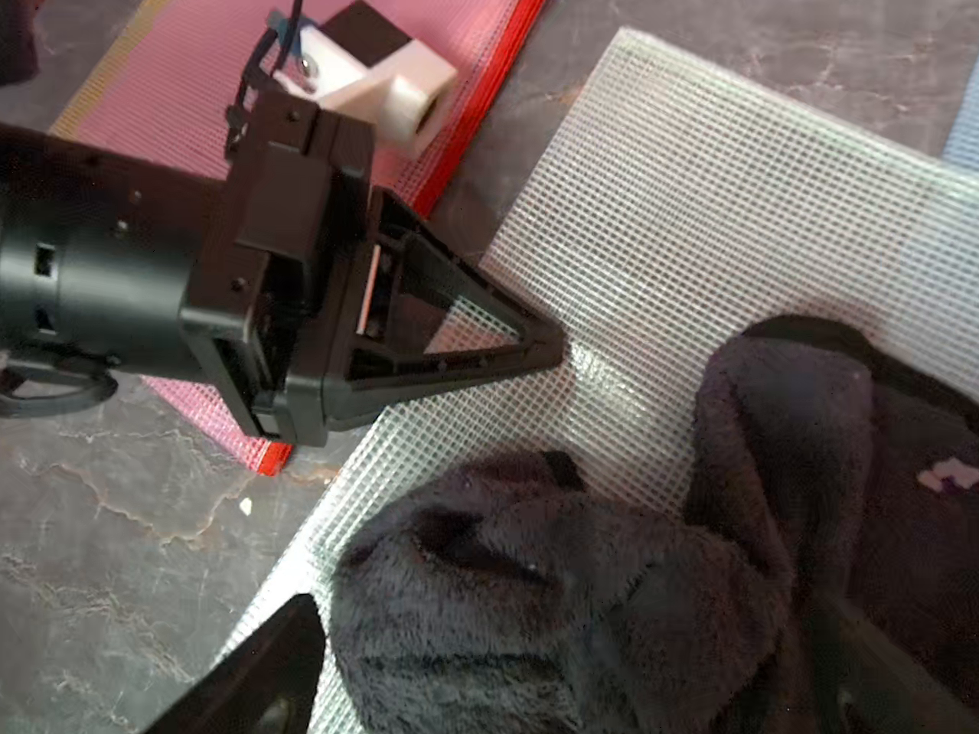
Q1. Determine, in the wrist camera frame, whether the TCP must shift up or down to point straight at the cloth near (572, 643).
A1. down

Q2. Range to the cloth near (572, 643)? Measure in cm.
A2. 13.6

